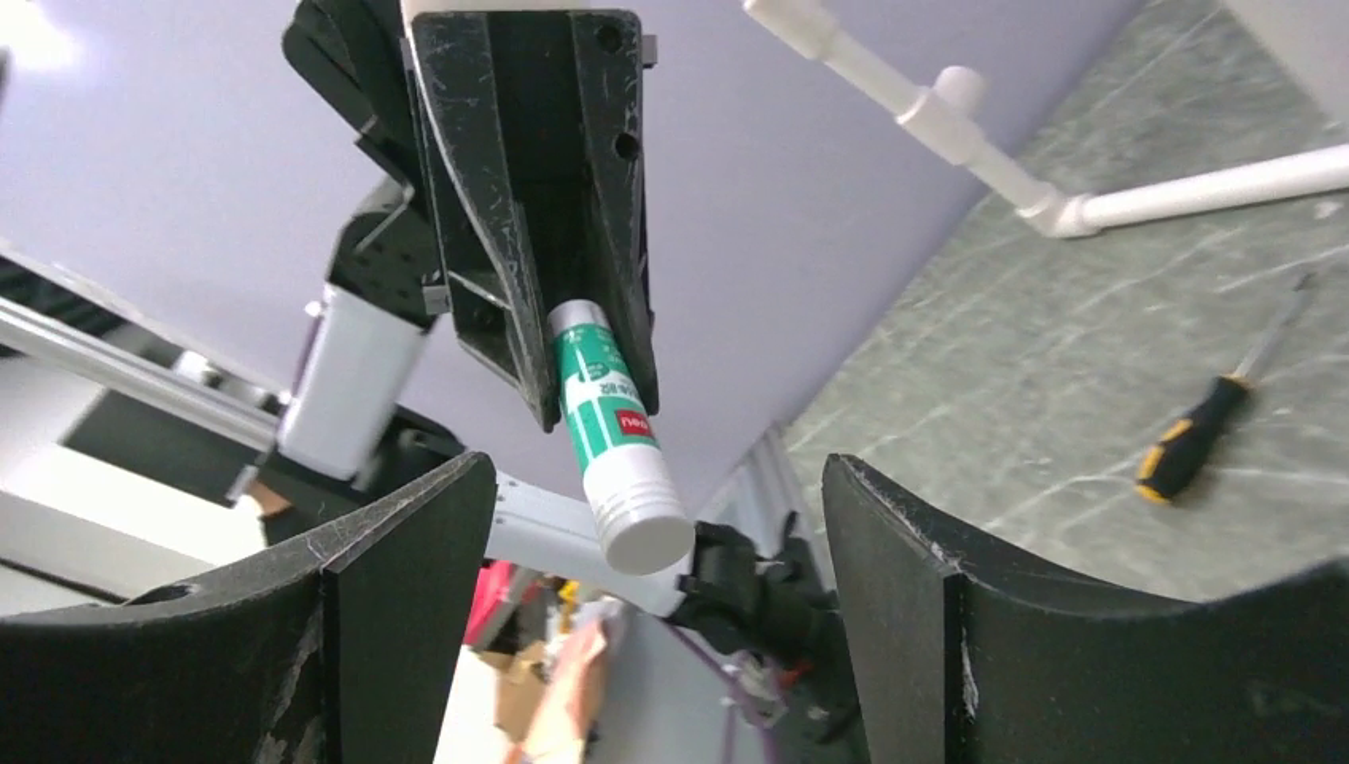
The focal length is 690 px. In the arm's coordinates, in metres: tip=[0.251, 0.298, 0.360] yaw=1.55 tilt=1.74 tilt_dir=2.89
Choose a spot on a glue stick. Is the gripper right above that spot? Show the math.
Glue stick: pixel (643, 526)
Spot straight below the gripper: (660, 465)
Error right in the picture ≈ -0.006 m
Error up in the picture ≈ -0.014 m
Picture right, in the arm's axes = (cos(yaw), sin(yaw)) = (cos(1.55), sin(1.55)) = (0.021, 1.000)
Picture up, in the arm's axes = (-sin(yaw), cos(yaw)) = (-1.000, 0.021)
Move = error right × picture right + error up × picture up = -0.006 × (0.021, 1.000) + (-0.014) × (-1.000, 0.021) = (0.014, -0.006) m
Goal = tip + move = (0.251, 0.298) + (0.014, -0.006) = (0.265, 0.292) m
Length of the move = √(0.014² + (-0.006)²) = 0.015 m
Lined up (within 0.02 m)? 0.015 < 0.02, so yes
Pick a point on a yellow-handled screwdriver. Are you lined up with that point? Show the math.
Yellow-handled screwdriver: pixel (1173, 462)
Spot straight below the gripper: (660, 465)
Error right in the picture ≈ 0.040 m
Error up in the picture ≈ 0.190 m
Picture right, in the arm's axes = (cos(yaw), sin(yaw)) = (cos(1.55), sin(1.55)) = (0.021, 1.000)
Picture up, in the arm's axes = (-sin(yaw), cos(yaw)) = (-1.000, 0.021)
Move = error right × picture right + error up × picture up = 0.040 × (0.021, 1.000) + 0.190 × (-1.000, 0.021) = (-0.189, 0.044) m
Goal = tip + move = (0.251, 0.298) + (-0.189, 0.044) = (0.062, 0.342) m
Length of the move = √((-0.189)² + 0.044²) = 0.194 m
Lined up (within 0.02 m)? 0.194 ≥ 0.02, so no
